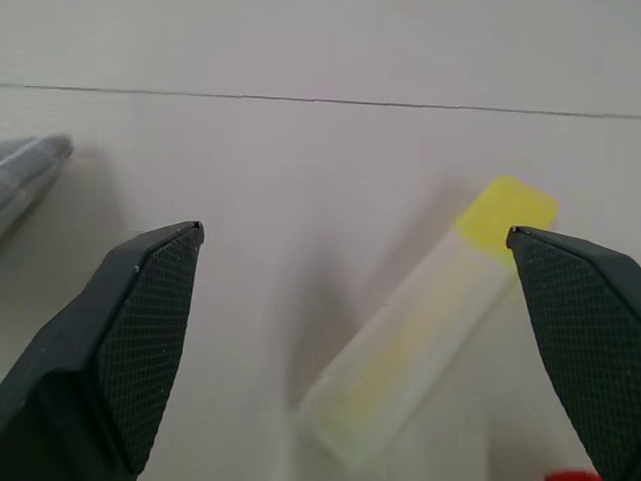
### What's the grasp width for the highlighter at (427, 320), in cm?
About 2.8cm, judging by the image.

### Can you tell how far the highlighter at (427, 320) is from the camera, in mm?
It's 146mm away.

